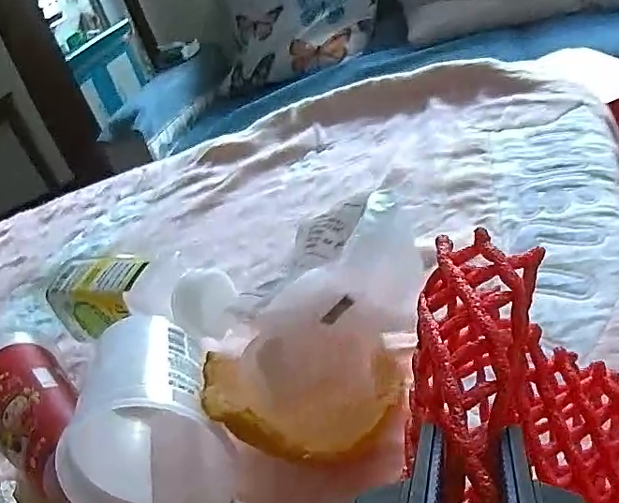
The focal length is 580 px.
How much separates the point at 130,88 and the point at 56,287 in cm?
364.7

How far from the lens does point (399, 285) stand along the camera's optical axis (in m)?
0.226

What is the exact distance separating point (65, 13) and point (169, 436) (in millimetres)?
4336

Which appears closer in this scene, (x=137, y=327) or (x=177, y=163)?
(x=137, y=327)

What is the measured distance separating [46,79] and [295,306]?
308.1cm

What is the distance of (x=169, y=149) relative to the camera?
1.793m

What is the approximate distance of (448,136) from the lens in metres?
0.479

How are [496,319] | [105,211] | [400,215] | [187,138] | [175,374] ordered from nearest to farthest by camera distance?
[496,319]
[400,215]
[175,374]
[105,211]
[187,138]

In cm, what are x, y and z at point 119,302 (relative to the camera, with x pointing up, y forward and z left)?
(-2.9, 34.8, 12.0)

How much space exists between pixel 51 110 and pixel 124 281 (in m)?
2.904

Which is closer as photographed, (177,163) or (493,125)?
(493,125)

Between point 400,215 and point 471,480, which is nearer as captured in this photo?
point 471,480

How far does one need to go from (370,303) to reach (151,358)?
12.0 centimetres

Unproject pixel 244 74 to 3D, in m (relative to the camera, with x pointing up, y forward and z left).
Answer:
(0.623, 1.995, 0.252)

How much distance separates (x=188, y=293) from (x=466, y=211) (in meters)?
0.192

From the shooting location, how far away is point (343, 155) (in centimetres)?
52.9

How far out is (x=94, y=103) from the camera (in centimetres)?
335.9

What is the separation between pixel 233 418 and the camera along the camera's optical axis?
248 mm

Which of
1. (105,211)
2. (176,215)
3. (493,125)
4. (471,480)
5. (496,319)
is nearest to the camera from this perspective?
(471,480)

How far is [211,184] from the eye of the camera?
600 mm

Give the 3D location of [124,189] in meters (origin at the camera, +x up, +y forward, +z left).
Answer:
(0.081, 0.724, 0.244)

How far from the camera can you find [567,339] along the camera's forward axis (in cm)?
26.4

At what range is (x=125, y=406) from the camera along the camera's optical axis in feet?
0.772
